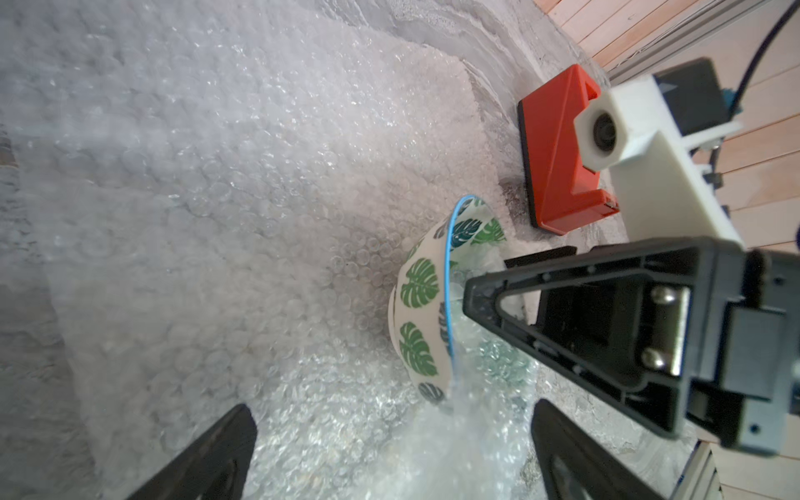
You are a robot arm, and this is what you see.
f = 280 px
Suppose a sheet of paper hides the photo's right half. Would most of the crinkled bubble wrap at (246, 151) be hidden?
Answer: no
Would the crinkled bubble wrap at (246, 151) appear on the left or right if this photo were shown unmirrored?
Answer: left
